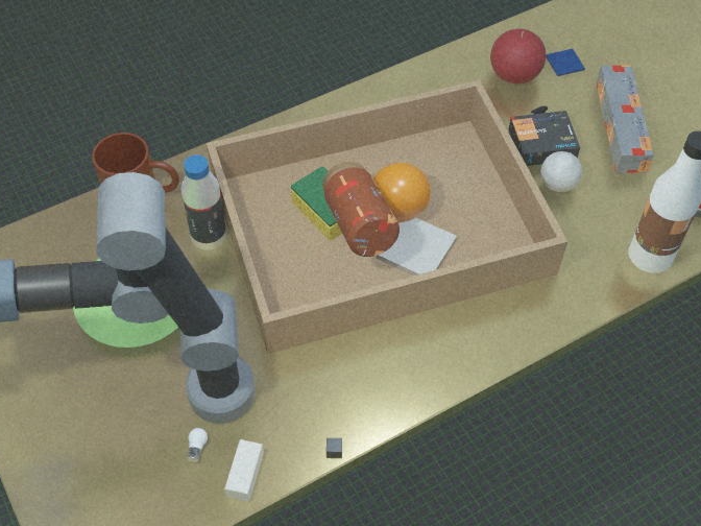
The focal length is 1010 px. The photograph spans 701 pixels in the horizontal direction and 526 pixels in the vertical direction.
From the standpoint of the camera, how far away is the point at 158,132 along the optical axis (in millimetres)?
2606

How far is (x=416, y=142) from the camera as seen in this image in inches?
58.11

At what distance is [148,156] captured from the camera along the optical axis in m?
1.350

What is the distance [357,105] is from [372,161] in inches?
4.46

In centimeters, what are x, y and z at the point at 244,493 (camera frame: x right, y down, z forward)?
(-12.0, 26.0, 114.7)

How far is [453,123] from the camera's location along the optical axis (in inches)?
58.82

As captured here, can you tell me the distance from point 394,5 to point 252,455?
1.976 meters

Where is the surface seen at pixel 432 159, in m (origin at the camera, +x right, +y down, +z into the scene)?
(0.118, -0.150, 1.458)

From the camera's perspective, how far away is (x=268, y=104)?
2.662 metres

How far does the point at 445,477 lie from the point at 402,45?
1.265 metres

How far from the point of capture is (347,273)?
1344mm

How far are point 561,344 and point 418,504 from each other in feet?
2.805

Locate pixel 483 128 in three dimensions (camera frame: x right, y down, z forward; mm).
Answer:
(191, -193, 1455)

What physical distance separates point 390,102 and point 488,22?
153.2 centimetres

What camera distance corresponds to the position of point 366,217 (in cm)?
122.8

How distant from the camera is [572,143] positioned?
1443 millimetres

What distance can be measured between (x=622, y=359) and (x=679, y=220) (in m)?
1.031

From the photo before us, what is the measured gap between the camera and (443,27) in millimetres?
2835
